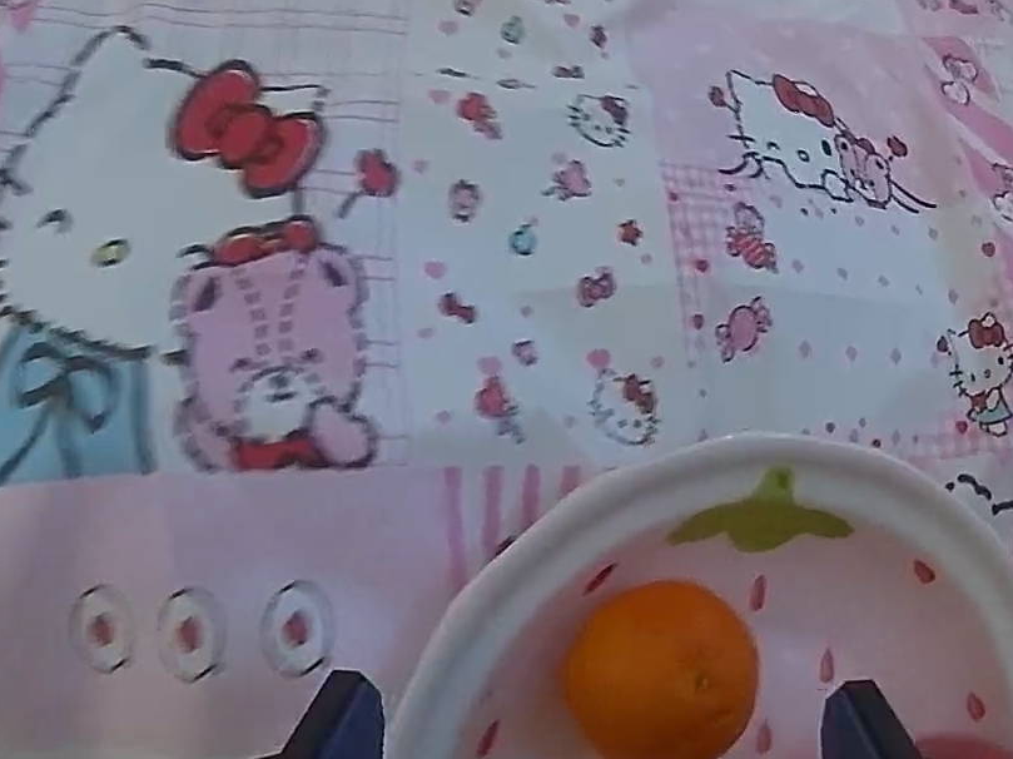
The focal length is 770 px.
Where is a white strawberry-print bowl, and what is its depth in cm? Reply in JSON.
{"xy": [719, 480], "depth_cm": 18.0}
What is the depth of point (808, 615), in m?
0.201
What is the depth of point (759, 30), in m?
0.223
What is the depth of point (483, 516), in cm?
16.7
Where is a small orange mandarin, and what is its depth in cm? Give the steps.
Location: (659, 674)
Edge pixels: (574, 723), (751, 634)
Span in the image = √((751 - 574)² + (723 - 634)²) = 198 px
Real span ≈ 4.3 cm
Depth = focal length × real span / span in the image = 770 × 4.3 / 198 = 16.7 cm
